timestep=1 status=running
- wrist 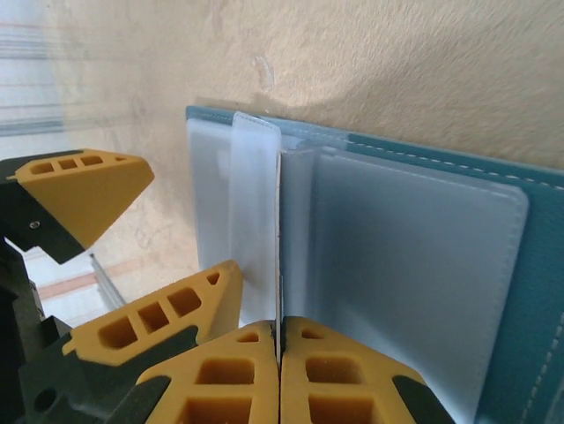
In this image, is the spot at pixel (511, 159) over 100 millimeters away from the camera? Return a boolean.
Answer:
false
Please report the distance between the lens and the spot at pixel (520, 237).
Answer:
69 millimeters
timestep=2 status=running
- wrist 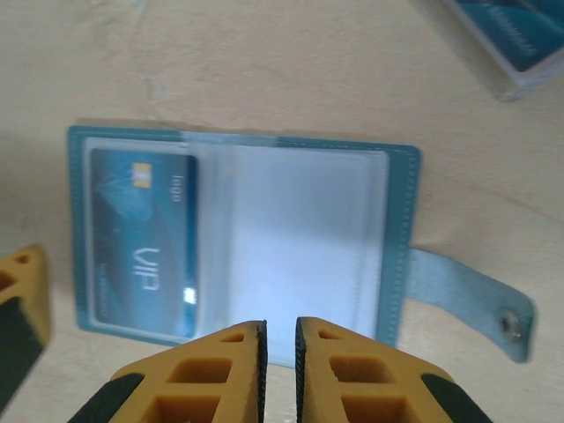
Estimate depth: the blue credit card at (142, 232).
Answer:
160 millimeters
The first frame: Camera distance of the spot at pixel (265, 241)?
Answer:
139 millimeters
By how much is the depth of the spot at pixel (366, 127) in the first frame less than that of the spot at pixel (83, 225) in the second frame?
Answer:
73 millimeters
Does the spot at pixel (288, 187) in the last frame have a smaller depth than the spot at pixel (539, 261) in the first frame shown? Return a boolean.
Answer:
false
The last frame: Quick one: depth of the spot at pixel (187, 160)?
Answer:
151 millimeters
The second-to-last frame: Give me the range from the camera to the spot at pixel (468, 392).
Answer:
87 millimeters
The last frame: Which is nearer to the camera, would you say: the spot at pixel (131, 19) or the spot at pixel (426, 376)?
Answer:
the spot at pixel (426, 376)
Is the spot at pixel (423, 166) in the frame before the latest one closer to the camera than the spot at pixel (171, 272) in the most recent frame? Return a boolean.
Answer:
true
